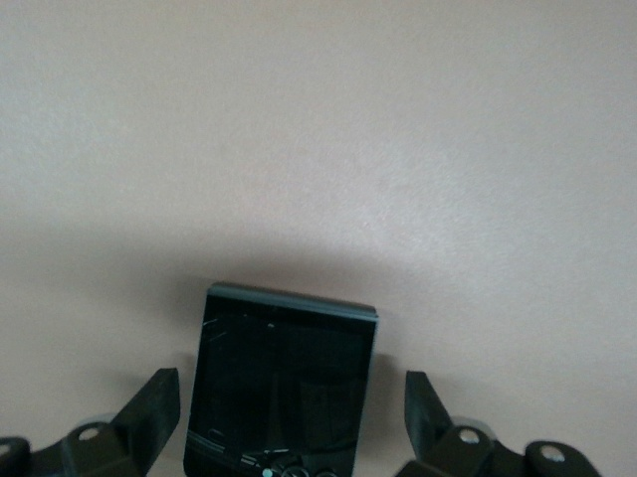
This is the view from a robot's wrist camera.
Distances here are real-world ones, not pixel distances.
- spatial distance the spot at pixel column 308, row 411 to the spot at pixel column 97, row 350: 10.2 centimetres
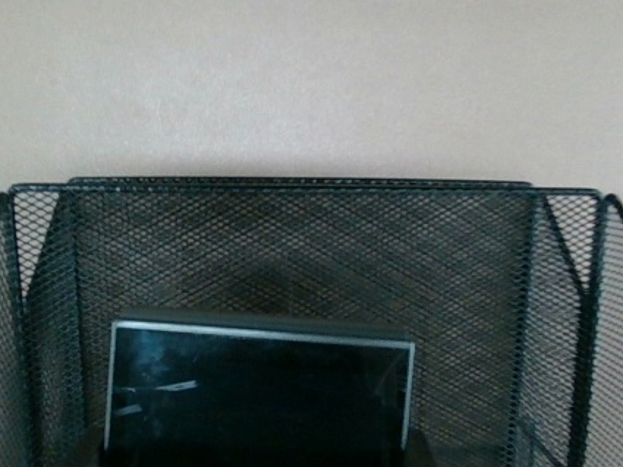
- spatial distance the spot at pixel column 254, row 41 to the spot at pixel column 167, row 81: 4.7 centimetres
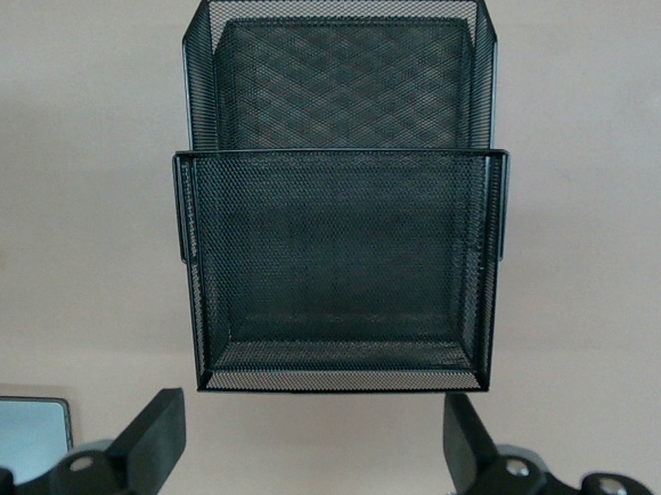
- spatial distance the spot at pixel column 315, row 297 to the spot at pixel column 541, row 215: 27.3 centimetres
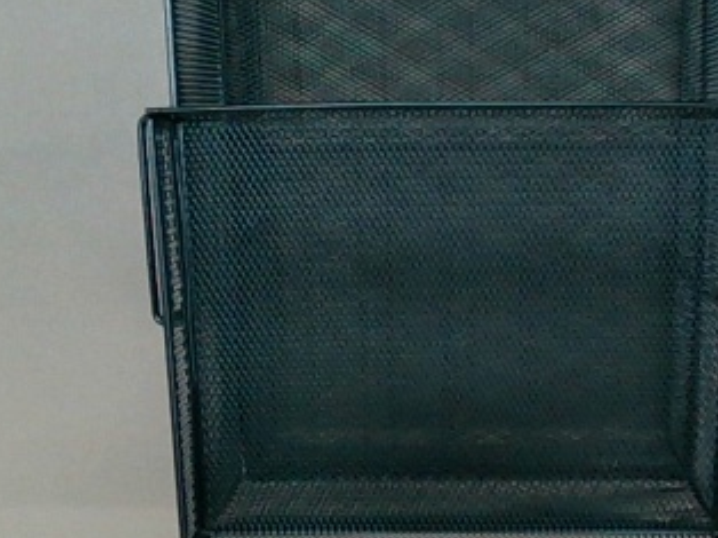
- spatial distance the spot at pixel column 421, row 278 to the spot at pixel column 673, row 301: 14.6 centimetres
